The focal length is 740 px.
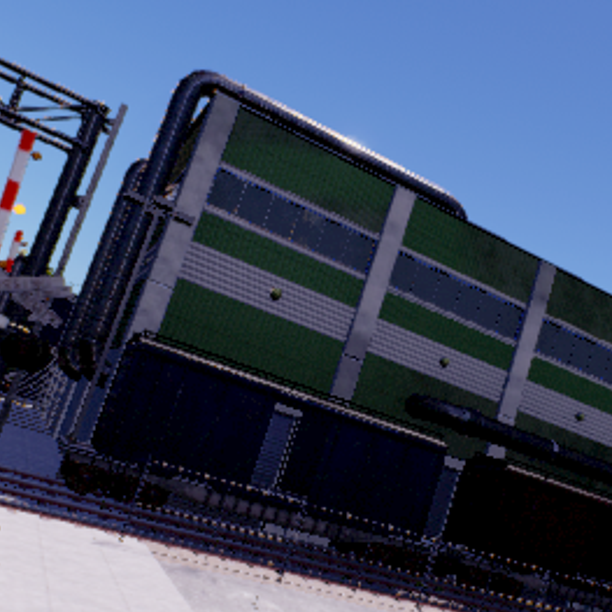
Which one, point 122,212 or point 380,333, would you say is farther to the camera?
point 122,212

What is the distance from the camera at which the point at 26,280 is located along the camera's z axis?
1533 centimetres

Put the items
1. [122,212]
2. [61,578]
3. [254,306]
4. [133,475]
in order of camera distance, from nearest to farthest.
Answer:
[61,578]
[133,475]
[254,306]
[122,212]

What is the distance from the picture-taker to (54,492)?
21.8 metres

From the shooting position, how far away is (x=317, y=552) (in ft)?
79.5

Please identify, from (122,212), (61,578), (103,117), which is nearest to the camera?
(61,578)

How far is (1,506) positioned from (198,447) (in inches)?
253

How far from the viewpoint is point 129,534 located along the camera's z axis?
1852 centimetres

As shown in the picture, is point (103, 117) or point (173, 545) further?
point (173, 545)

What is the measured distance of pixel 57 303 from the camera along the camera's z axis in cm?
8393

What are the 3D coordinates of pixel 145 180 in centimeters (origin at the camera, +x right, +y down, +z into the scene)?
(-571, -454, 2897)

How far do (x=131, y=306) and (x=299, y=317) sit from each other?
6912 mm

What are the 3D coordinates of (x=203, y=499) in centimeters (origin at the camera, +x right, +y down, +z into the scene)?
(-300, 596, 2295)

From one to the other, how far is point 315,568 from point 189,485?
4593 mm

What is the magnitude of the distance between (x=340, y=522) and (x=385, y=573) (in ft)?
9.25

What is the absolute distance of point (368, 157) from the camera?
32084 mm

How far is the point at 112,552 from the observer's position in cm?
1623

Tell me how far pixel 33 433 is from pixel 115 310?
1585cm

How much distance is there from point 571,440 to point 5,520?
2587cm

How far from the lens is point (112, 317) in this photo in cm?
2816

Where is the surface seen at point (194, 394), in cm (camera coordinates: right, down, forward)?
(-323, 274, 2296)

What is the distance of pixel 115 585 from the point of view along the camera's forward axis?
13.5 metres

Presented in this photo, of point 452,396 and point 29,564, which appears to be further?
point 452,396
